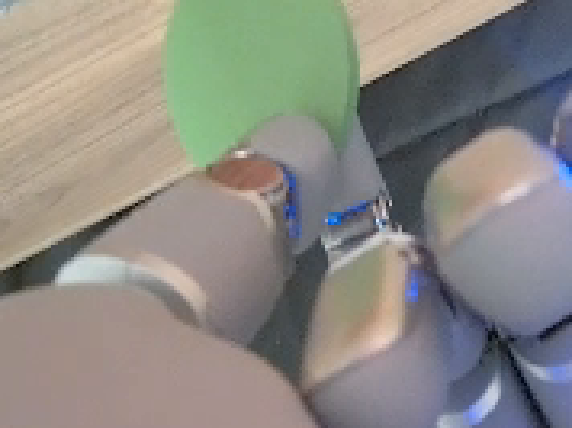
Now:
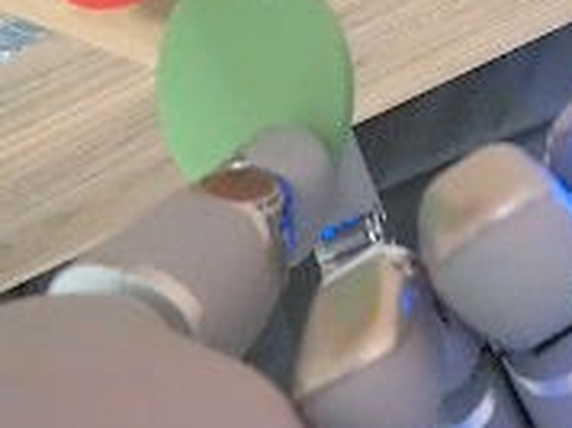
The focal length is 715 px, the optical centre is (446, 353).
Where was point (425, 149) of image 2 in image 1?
[420, 114]
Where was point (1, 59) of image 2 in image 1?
out of view
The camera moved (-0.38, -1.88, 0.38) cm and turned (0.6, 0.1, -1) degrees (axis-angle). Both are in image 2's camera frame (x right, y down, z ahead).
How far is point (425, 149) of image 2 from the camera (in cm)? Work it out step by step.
In image 1: (420, 114)
Lens distortion: small, but non-square pixels can throw off triangulation
Depth by eye ~ 53.2 cm
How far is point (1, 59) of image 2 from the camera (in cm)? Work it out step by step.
In image 1: out of view, so can't triangulate
Depth by eye ~ 32.1 cm
